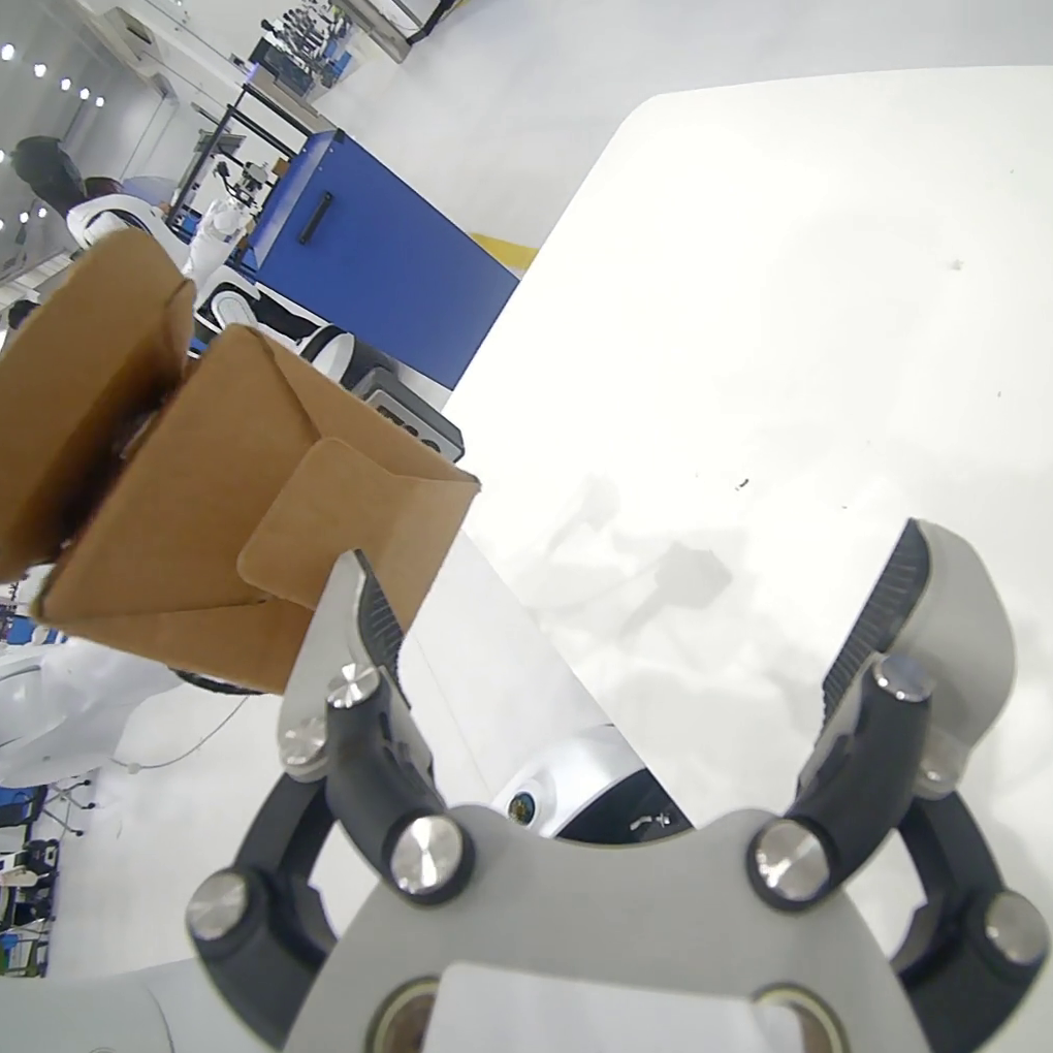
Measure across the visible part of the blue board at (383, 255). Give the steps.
True size ≈ 38.2 cm
Edge pixels: (340, 326), (420, 197)
Size in pixels = sqrt((420 - 340)^2 + (326 - 197)^2) = 152 px
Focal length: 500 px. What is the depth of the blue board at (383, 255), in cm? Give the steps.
Depth = focal length * true size / size in pixels = 500 * 38.2 / 152 = 125.7 cm
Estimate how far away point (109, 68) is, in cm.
395.1
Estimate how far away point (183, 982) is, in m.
0.30
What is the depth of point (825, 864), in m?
0.05
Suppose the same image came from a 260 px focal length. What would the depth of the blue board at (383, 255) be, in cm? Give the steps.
Depth = focal length * true size / size in pixels = 260 * 38.2 / 152 = 65.3 cm
